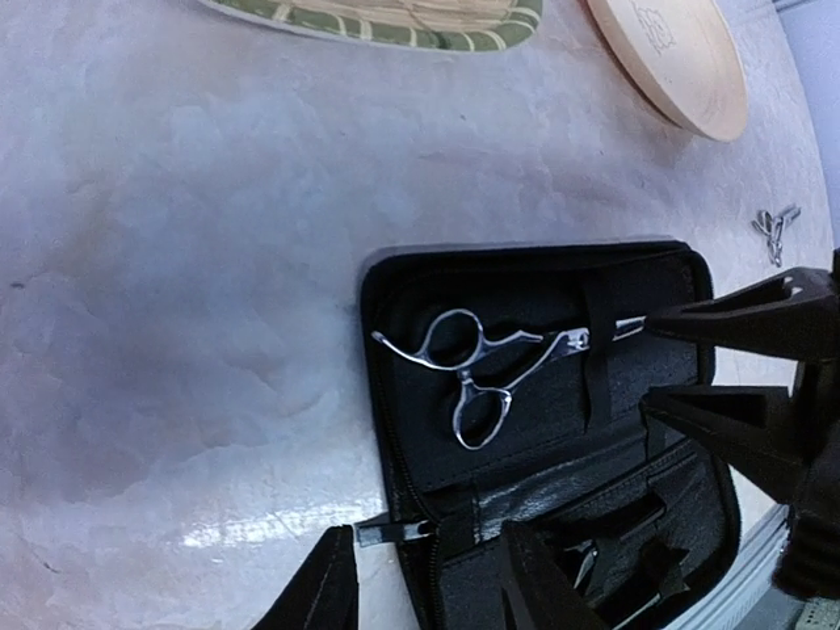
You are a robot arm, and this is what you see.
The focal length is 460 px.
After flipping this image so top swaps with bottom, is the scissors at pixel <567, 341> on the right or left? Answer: right
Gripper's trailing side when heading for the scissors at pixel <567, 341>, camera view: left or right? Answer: left
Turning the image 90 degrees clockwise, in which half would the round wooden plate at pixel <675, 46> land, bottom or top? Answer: bottom
